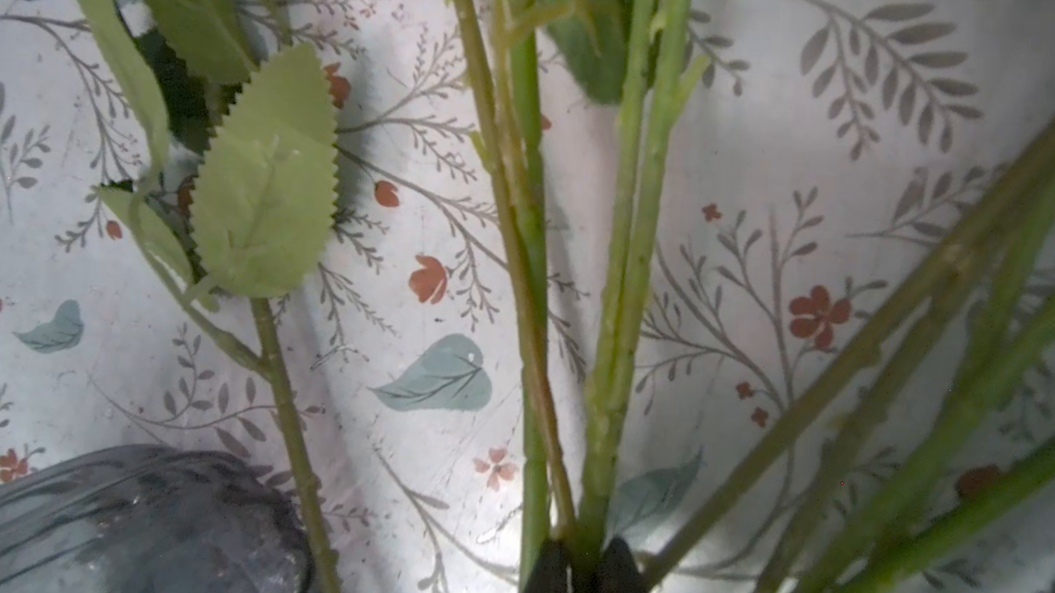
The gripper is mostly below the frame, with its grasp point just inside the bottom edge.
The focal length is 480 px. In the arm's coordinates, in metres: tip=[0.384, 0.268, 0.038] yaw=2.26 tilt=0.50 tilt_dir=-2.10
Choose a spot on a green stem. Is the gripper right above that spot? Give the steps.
Green stem: at (613, 393)
Going straight down, the gripper lands at: (585, 552)
Gap right in the image ≈ 0.004 m
Gap up in the image ≈ 0.027 m
Image right, in the arm's axes = (cos(yaw), sin(yaw)) = (cos(2.26), sin(2.26)) = (-0.636, 0.772)
Image up, in the arm's axes = (-sin(yaw), cos(yaw)) = (-0.772, -0.636)
Move = gap right × image right + gap up × image up = 0.004 × (-0.636, 0.772) + 0.027 × (-0.772, -0.636) = (-0.023, -0.014) m
New position = tip + move = (0.384, 0.268) + (-0.023, -0.014) = (0.361, 0.254) m
Length of the move = √((-0.023)² + (-0.014)²) = 0.027 m
Lined up (within 0.02 m)? 0.027 ≥ 0.02, so no
